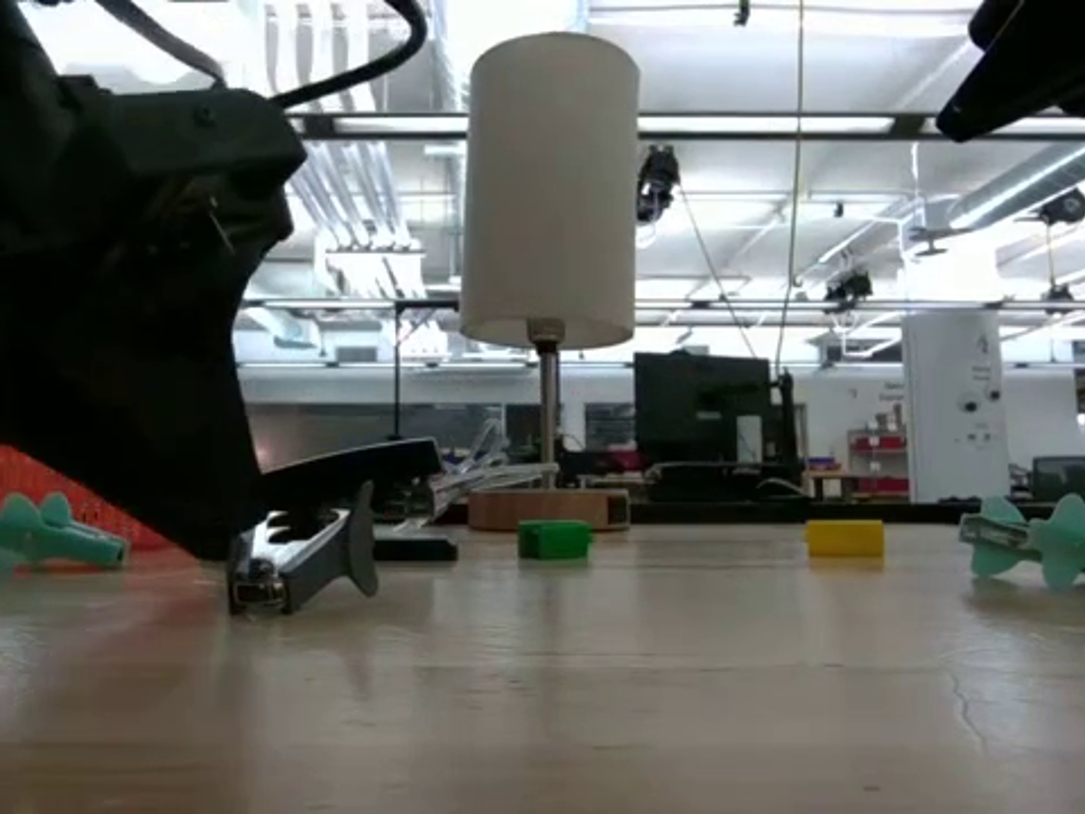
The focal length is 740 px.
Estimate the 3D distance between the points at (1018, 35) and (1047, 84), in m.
0.02
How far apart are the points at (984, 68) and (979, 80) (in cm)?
0.3
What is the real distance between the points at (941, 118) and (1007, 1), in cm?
11.0
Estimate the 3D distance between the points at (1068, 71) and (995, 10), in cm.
10.7
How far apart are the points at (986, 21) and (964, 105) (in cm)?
11.5
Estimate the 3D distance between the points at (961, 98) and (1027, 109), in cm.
3.4
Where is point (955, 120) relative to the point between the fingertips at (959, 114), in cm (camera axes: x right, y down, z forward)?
0.2, 0.0, 0.5
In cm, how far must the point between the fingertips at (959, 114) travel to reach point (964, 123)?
0.6
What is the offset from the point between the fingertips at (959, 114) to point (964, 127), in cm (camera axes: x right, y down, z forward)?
0.4, 0.2, 0.4
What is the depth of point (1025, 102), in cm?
22.3
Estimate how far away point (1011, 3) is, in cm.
29.6
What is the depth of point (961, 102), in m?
0.21
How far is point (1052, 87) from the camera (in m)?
0.22
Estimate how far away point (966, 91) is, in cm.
21.3
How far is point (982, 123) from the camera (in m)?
0.23
